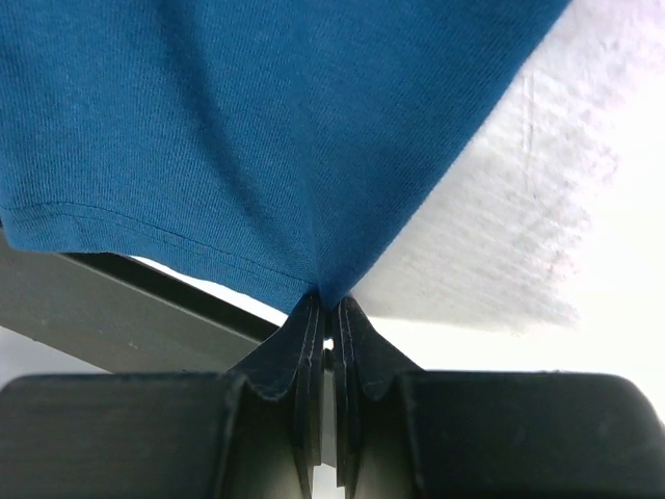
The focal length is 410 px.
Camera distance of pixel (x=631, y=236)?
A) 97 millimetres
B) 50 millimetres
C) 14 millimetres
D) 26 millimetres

A)

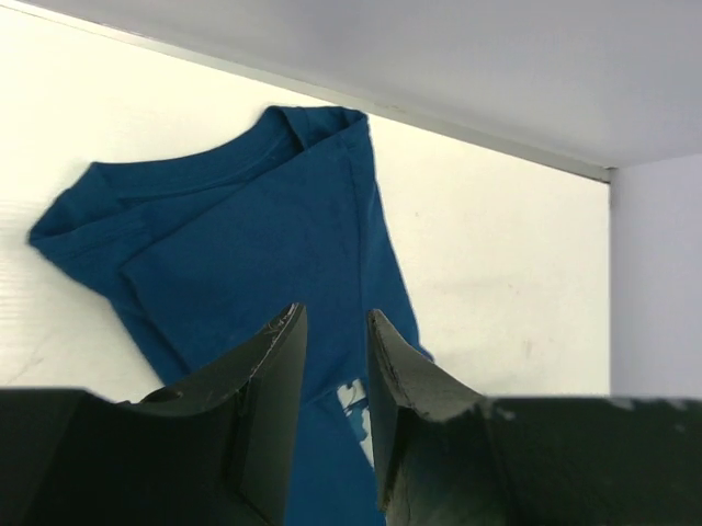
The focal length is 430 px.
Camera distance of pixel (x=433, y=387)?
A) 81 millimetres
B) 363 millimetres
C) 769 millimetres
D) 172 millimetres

A)

